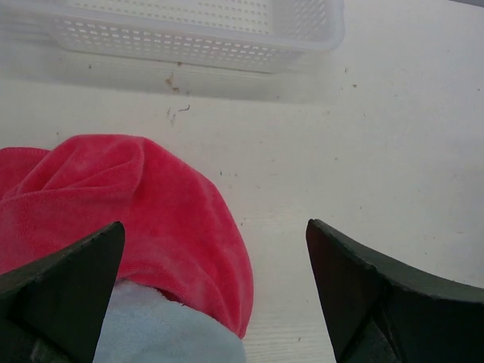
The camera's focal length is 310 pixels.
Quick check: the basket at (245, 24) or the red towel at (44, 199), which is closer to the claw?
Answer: the red towel
